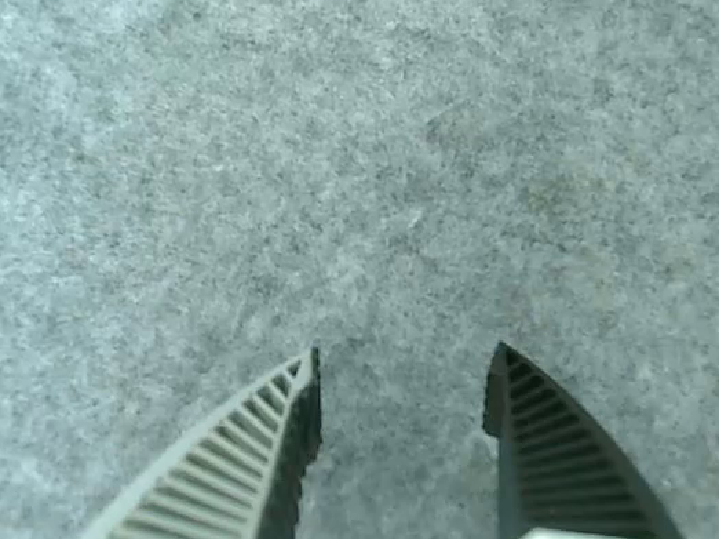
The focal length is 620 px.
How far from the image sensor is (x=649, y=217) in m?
0.166

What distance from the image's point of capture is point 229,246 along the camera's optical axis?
0.476 feet

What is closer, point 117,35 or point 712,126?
point 117,35

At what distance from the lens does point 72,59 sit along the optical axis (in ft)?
0.472

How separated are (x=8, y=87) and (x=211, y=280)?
0.062 m

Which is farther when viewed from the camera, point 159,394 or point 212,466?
point 159,394

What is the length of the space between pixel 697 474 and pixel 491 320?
6.7 cm

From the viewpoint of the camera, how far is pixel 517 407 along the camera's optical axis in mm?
106

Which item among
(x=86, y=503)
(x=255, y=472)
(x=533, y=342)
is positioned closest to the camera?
(x=255, y=472)

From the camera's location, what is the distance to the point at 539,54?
0.166m

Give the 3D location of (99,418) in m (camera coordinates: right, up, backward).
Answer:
(-0.056, -0.032, -0.136)

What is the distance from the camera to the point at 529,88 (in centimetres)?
16.4

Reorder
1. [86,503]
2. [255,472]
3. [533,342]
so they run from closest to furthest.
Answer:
[255,472] → [86,503] → [533,342]

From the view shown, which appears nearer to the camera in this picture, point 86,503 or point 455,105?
point 86,503

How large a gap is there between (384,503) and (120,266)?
0.081 metres

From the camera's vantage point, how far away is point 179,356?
5.52 inches

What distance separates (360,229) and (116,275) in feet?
0.185

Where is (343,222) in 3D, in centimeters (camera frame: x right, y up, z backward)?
(-0.4, 1.1, -15.0)

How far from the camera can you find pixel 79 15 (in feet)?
0.477

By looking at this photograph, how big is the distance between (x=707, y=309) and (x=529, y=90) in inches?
2.96

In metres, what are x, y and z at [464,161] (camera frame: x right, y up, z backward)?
(0.027, 0.027, -0.158)

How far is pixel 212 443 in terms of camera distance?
0.099 metres

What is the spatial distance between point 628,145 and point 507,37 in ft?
0.144
